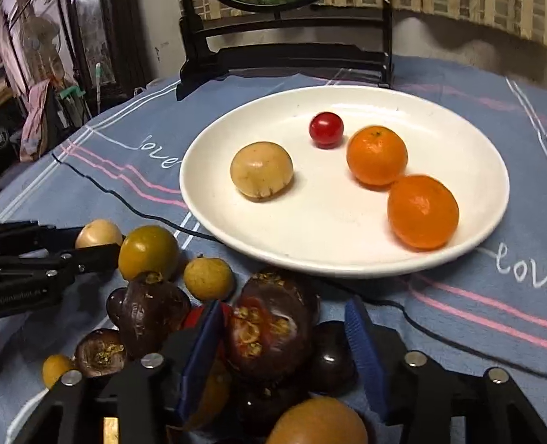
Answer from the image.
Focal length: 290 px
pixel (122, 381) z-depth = 64 millimeters
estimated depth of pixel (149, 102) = 453 millimeters
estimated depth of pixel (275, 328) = 105 millimeters
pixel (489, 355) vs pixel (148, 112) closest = Pixel (489, 355)
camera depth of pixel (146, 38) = 1293 millimeters
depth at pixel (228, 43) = 1129 millimeters
